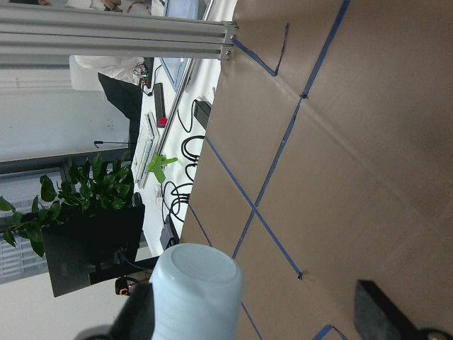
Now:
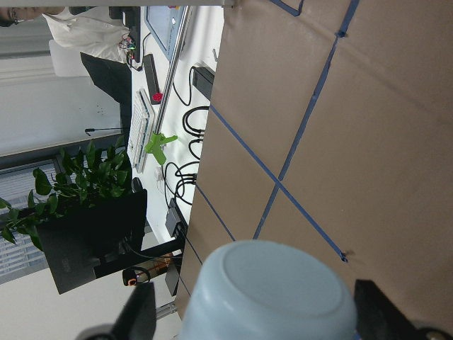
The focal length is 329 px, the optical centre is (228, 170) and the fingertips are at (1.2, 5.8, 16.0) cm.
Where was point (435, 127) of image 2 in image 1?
[364, 175]
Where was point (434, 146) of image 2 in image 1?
[363, 190]
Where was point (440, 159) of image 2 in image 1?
[367, 200]
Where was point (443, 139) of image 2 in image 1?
[369, 185]
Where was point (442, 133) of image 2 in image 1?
[369, 180]
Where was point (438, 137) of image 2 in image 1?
[366, 183]
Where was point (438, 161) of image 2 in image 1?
[366, 201]
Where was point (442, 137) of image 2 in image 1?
[368, 183]
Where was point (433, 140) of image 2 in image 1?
[363, 185]
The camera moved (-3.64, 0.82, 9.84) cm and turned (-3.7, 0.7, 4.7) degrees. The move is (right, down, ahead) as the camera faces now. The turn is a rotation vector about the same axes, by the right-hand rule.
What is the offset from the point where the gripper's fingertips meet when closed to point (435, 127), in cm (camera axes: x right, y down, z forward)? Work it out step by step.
Same point in image 1: (364, 175)
Lens distortion: small
With the camera's turn undone = (364, 175) rotated by (3.7, -0.7, -4.7) degrees = (359, 143)
Disparity in x = 359 - 435 = -76 px
Pixels from centre = 359 - 228 = 131 px
Depth = (focal length * move right - pixels from centre * move ahead) / disparity = (329 * (-3.64) - 131 * 9.84) / (-76) = (-1197.56 - 1289.04) / (-76) = -2486.6 / (-76) = 32.7 cm
Right of the camera ≈ 20.7 cm
Down from the camera ≈ -4.3 cm
Offset = (right, down, depth) - fingertips = (20.7, -4.3, 32.7) - (1.2, 5.8, 16.0) = (19.5, -10.1, 16.7) cm
If I closed now, would that point be between the fingertips? no
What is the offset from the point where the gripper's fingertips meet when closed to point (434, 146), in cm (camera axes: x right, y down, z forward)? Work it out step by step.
Same point in image 1: (363, 190)
Lens distortion: small
With the camera's turn undone = (363, 190) rotated by (3.7, -0.7, -4.7) degrees = (359, 158)
Disparity in x = 359 - 434 = -75 px
Pixels from centre = 359 - 228 = 131 px
Depth = (focal length * move right - pixels from centre * move ahead) / disparity = (329 * (-3.64) - 131 * 9.84) / (-75) = (-1197.56 - 1289.04) / (-75) = -2486.6 / (-75) = 33.2 cm
Right of the camera ≈ 20.9 cm
Down from the camera ≈ -2.3 cm
Offset = (right, down, depth) - fingertips = (20.9, -2.3, 33.2) - (1.2, 5.8, 16.0) = (19.7, -8.1, 17.2) cm
If I closed now, would that point be between the fingertips? no
